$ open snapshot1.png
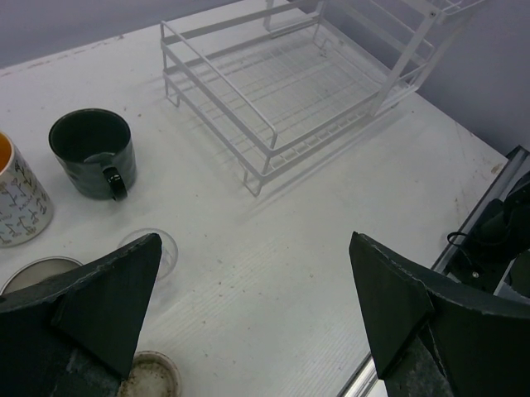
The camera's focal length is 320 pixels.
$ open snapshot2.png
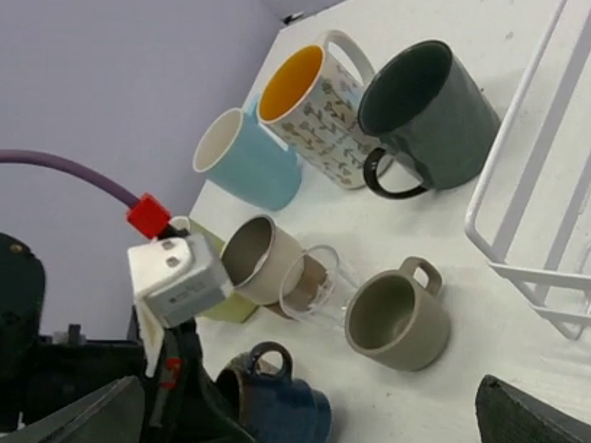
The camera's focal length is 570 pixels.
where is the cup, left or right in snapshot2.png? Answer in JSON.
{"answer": "right"}
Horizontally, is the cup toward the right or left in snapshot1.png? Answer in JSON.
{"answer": "left"}
